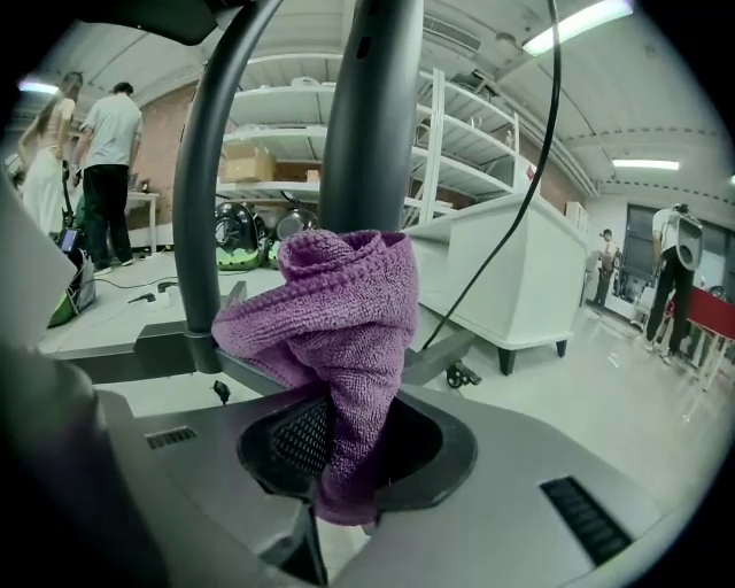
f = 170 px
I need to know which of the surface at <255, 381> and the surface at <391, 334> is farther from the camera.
the surface at <255, 381>
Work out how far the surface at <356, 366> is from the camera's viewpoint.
2.6 inches
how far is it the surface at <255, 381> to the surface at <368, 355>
6.9 inches
